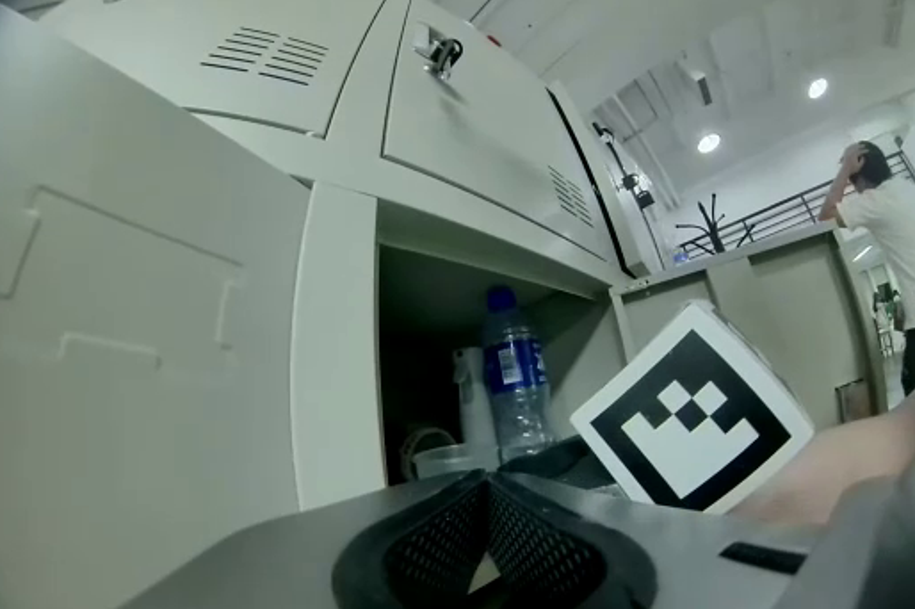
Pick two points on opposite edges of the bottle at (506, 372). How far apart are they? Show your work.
True size ~ 6.1 cm
Edges: (484, 377), (544, 365)
Size in pixels = sqrt((544 - 484)**2 + (377 - 365)**2) = 61 px
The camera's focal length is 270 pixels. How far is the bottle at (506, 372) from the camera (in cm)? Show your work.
Distance from the camera = focal length * true size / size in pixels = 270 * 6.1 / 61 = 27.0 cm
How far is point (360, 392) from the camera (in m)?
0.089
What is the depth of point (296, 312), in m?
0.081
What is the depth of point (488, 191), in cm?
17.3
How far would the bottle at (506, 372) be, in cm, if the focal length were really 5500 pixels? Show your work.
Distance from the camera = focal length * true size / size in pixels = 5500 * 6.1 / 61 = 550.0 cm
